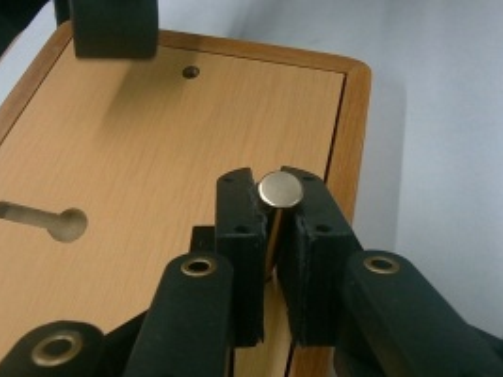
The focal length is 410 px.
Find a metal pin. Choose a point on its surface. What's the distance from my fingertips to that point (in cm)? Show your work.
Where the fingertips would meet: at (259, 208), depth ≈ 10.8 cm
Metal pin: at (279, 189), depth ≈ 9.5 cm
Ahead = object depth - fingertip depth = 9.5 - 10.8 = -1.3 cm
Right of the fingertips ≈ 0.4 cm
Down from the fingertips ≈ -0.4 cm
Total distance = √(ahead² + right² + down²) = √((-1.3)² + 0.4² + (-0.4)²) = 1.4 cm
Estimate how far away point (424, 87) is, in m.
0.151
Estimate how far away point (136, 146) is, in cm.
14.1
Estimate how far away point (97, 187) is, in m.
0.131
